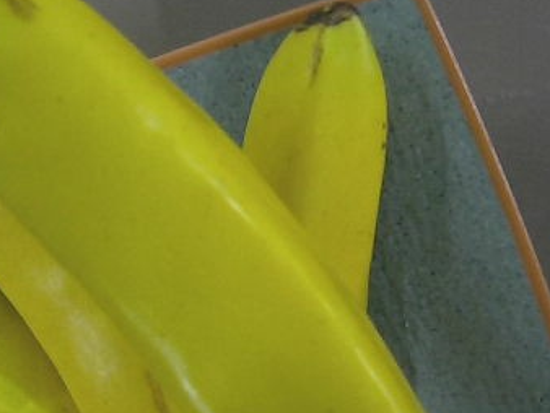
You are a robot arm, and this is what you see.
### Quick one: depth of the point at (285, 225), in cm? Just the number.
13.1

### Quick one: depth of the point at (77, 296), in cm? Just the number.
20.0

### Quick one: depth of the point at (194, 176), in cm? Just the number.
12.6

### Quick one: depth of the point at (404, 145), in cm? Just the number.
22.8

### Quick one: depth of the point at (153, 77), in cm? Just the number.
13.5

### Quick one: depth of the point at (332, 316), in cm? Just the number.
12.4

